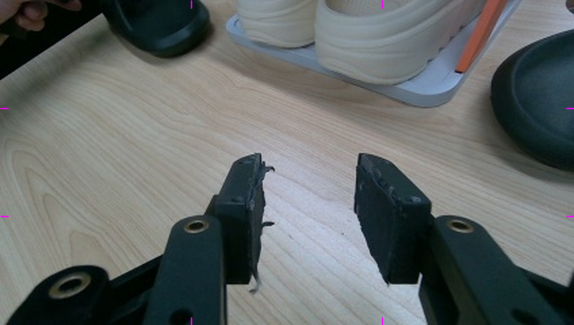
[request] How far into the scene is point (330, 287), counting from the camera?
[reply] Close to 6.3 inches.
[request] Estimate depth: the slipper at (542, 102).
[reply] Maybe 6.7 inches.
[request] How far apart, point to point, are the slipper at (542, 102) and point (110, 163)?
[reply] They're about 12.3 inches apart.
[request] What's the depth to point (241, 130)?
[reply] It's 9.5 inches away.
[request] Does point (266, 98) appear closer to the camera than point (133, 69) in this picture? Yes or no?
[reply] yes
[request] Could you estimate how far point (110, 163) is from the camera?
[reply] I'd say 9.9 inches.
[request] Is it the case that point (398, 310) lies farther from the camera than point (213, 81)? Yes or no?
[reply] no
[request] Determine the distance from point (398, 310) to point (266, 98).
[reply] Looks like 7.3 inches.
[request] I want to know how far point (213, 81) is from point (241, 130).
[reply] Looks like 3.0 inches.
